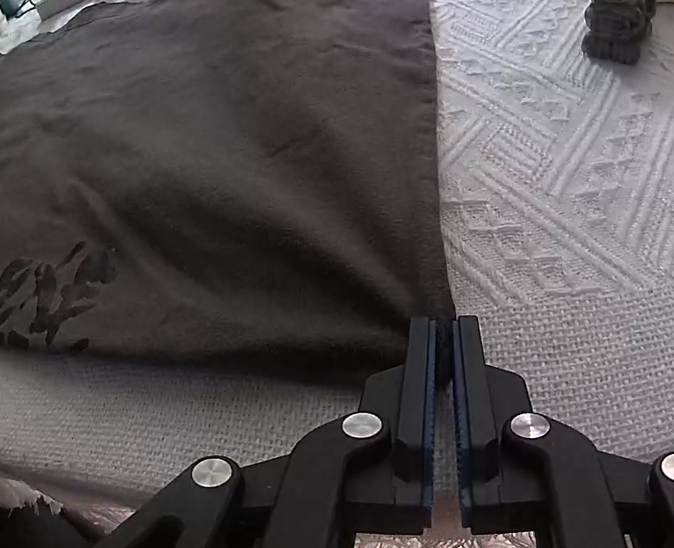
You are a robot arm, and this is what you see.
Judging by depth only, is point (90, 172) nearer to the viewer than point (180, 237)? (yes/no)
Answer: No
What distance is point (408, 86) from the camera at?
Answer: About 207 mm
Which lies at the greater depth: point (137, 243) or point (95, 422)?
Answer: Point (137, 243)
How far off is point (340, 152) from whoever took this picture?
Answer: About 181 mm
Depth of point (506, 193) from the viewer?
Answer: About 163 mm
